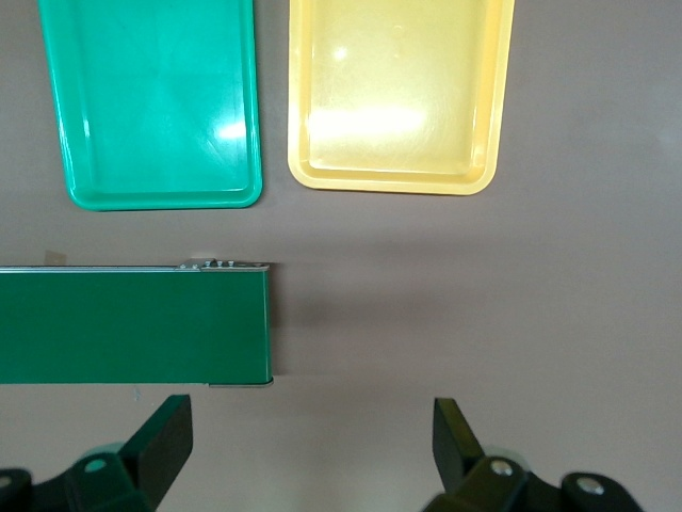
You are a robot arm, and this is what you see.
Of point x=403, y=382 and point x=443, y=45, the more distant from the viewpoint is point x=403, y=382.
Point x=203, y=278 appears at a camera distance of 19.9 inches.
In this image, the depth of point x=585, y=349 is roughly 23.6 inches.
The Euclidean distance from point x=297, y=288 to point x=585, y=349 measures 16.9 inches.
